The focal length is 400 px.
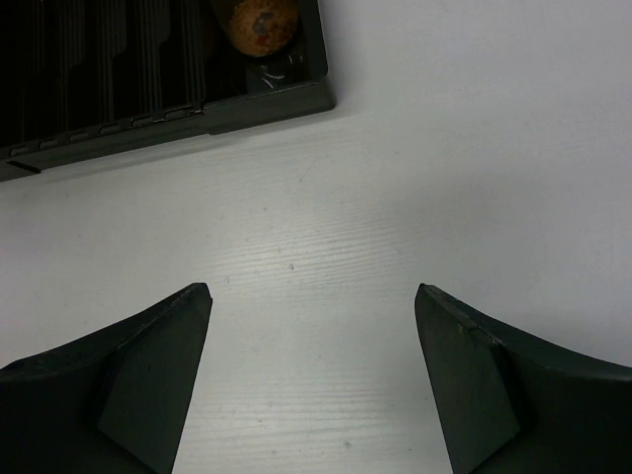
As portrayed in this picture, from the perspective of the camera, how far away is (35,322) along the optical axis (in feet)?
1.10

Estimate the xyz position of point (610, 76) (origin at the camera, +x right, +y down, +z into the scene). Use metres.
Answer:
(0.206, -0.112, 0.278)

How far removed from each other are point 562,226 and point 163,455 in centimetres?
27.4

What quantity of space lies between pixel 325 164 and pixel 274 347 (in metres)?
0.14

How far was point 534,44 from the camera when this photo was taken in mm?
291

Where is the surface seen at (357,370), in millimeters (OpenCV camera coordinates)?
(30, 95, 282)

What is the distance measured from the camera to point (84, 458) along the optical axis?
0.07 metres

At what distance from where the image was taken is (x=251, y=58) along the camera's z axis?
0.33m

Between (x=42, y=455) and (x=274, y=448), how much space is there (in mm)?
251

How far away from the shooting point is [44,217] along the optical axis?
34.9cm

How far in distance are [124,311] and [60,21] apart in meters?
0.28

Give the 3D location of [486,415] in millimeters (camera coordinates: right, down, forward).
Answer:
(37, 39, 86)

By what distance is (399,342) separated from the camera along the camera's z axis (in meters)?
0.28

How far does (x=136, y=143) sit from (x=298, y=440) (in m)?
0.27

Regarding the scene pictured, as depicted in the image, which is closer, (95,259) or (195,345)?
(195,345)

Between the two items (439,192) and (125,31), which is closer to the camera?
(439,192)

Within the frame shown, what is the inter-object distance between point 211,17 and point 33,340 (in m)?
0.31

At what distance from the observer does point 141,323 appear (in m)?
0.10

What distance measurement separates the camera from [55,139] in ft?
0.97

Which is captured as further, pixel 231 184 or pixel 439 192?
pixel 231 184

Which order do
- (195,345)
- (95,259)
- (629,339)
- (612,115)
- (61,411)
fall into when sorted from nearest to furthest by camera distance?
(61,411) → (195,345) → (629,339) → (612,115) → (95,259)

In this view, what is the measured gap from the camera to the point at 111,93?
344 mm

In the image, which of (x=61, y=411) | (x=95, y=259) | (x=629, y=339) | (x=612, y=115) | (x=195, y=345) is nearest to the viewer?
(x=61, y=411)
